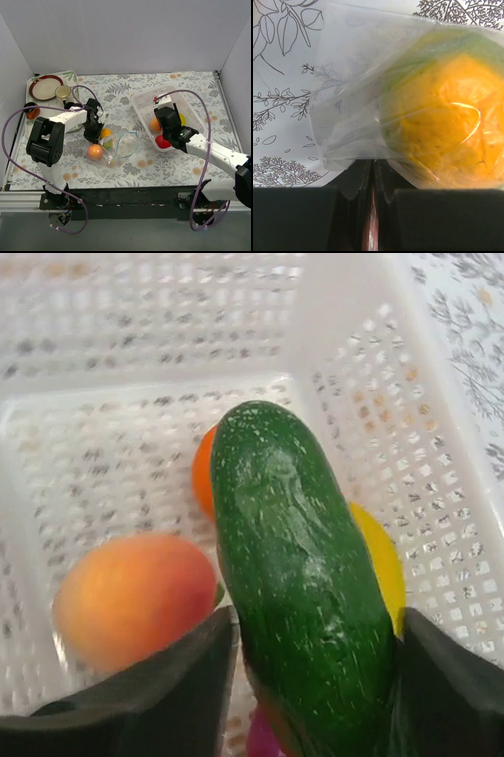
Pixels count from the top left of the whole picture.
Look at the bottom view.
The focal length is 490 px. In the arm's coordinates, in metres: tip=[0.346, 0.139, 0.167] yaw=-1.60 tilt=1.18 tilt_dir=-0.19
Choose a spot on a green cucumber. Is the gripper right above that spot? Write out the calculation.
Green cucumber: at (303, 614)
Where the gripper would land: (317, 620)
Gap right in the image ≈ -0.010 m
Gap up in the image ≈ -0.001 m
Image right, in the arm's axes = (cos(yaw), sin(yaw)) = (cos(-1.60), sin(-1.60)) = (-0.029, -1.000)
Image up, in the arm's axes = (-sin(yaw), cos(yaw)) = (1.000, -0.029)
Move = gap right · image right + gap up · image up = -0.010 · (-0.029, -1.000) + (-0.001) · (1.000, -0.029) = (-0.001, 0.010) m
Target = tip + move = (0.346, 0.139) + (-0.001, 0.010) = (0.345, 0.149) m
Distance to move = √((-0.001)² + 0.010²) = 0.010 m
Lined up (within 0.02 m)? 0.010 < 0.02, so yes
